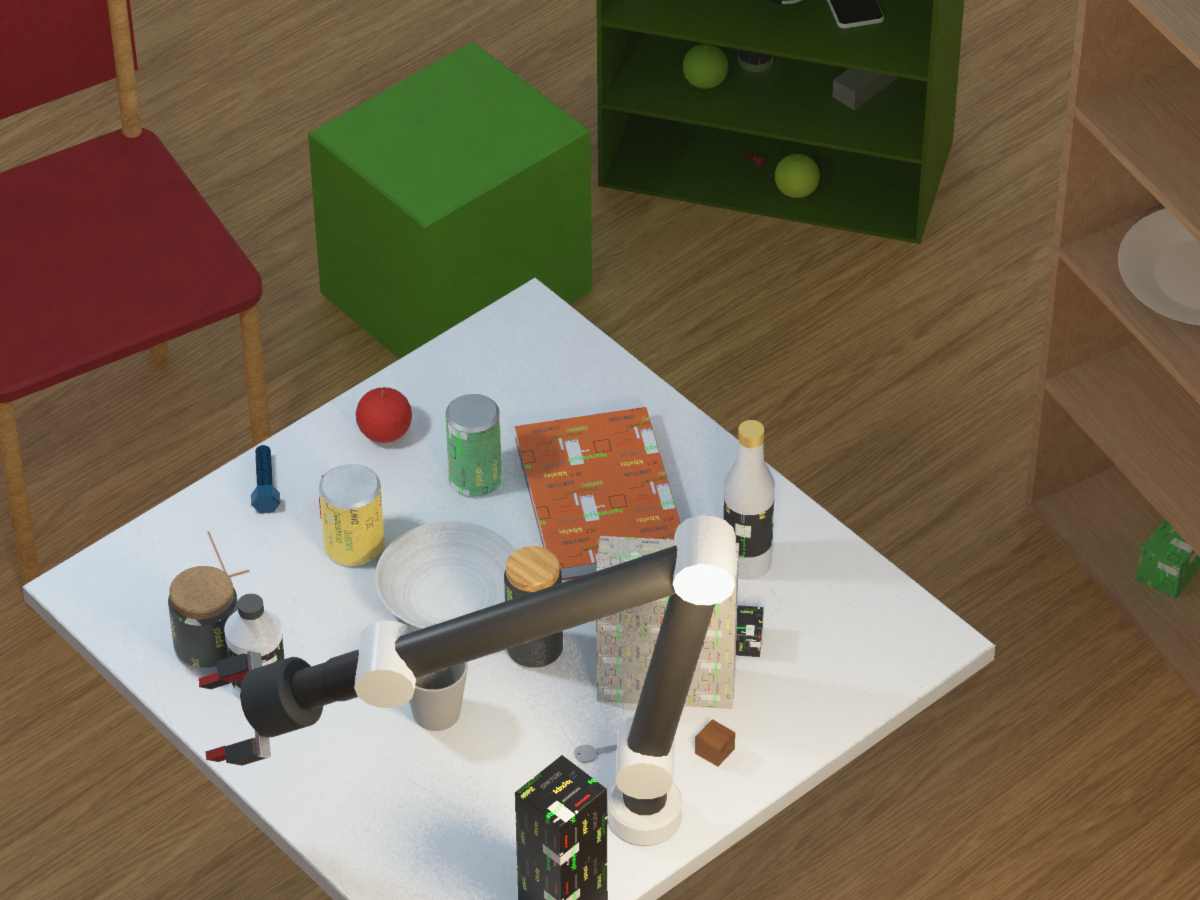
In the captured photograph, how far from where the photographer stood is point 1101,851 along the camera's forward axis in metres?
5.393

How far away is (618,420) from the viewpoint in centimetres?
487.8

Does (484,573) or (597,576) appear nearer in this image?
(597,576)

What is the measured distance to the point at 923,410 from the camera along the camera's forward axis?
19.625ft

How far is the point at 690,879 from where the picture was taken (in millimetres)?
5363

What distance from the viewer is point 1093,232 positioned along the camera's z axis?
546.4cm

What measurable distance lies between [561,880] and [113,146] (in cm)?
183.9

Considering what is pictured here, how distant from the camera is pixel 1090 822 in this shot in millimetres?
5428

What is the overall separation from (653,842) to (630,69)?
211.0 cm

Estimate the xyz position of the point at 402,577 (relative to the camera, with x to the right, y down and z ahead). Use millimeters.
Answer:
(-238, 154, 4711)

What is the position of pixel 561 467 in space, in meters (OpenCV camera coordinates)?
(-0.048, 0.022, 4.823)

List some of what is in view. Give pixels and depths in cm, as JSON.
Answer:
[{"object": "bottle", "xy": [751, 502], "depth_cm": 462.3}, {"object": "cube", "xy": [715, 743], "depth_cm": 450.3}]

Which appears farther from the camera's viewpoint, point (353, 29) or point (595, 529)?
point (353, 29)

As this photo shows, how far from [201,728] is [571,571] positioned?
0.491 meters

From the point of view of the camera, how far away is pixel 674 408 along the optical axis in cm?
492.3

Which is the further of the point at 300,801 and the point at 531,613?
the point at 300,801

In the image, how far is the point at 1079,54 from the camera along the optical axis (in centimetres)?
519.5

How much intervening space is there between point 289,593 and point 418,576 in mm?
157
